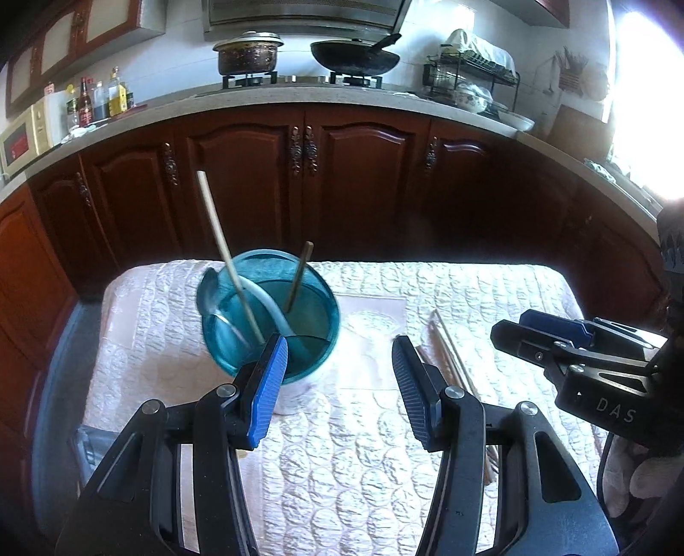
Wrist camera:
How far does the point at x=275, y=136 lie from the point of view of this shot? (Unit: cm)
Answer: Roughly 67.1 centimeters.
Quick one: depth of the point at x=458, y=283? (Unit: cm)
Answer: Roughly 38.2 centimeters.
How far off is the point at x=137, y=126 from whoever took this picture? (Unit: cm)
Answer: Roughly 50.6 centimeters.
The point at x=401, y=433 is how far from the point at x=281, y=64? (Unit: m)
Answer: Roughly 1.366 meters.
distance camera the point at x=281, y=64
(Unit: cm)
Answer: Roughly 89.2 centimeters.
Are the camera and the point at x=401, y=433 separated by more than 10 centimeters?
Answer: Yes.
